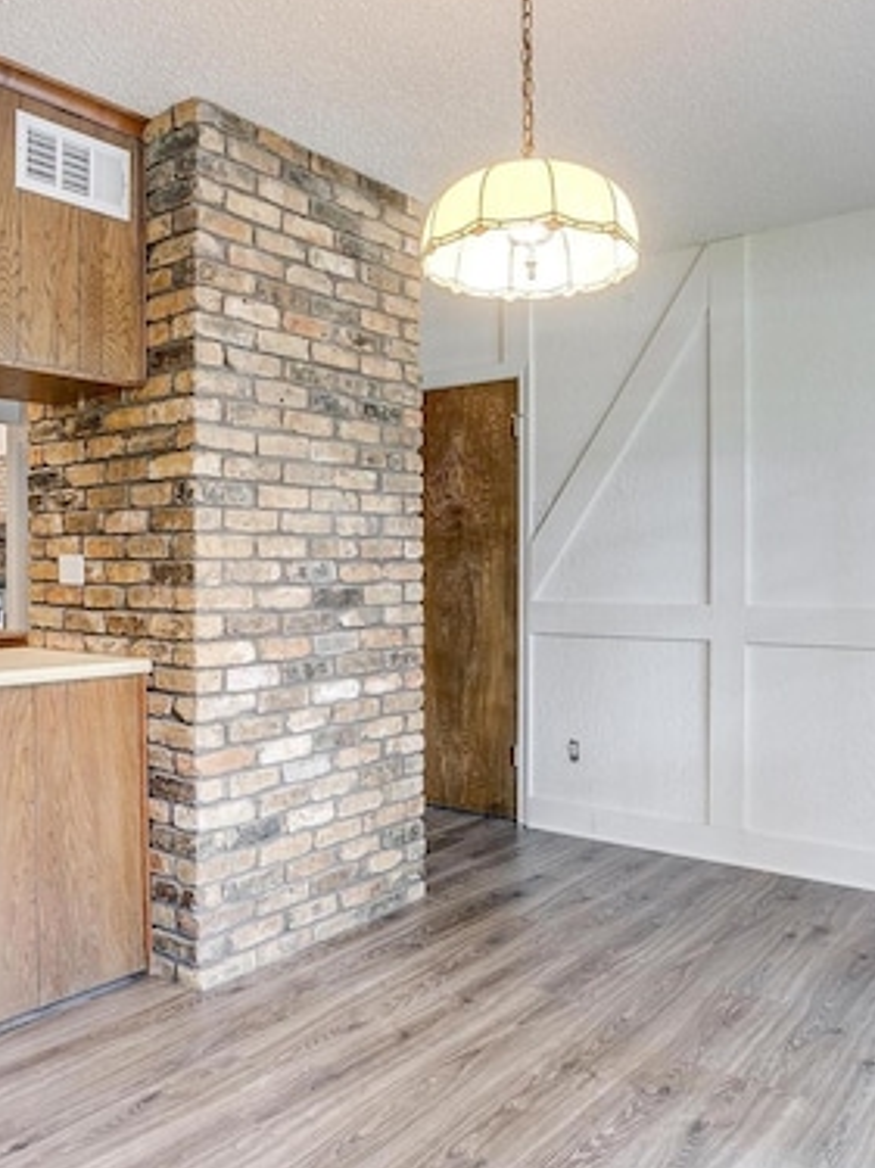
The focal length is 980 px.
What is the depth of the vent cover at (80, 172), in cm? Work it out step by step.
Endpoints: (15, 148), (132, 185)
Real size ~ 33.7 cm
Size in the image = sqrt((132 - 15)**2 + (185 - 148)**2) = 123 px
Depth = focal length * real size / size in the image = 980 * 33.7 / 123 = 268.5 cm
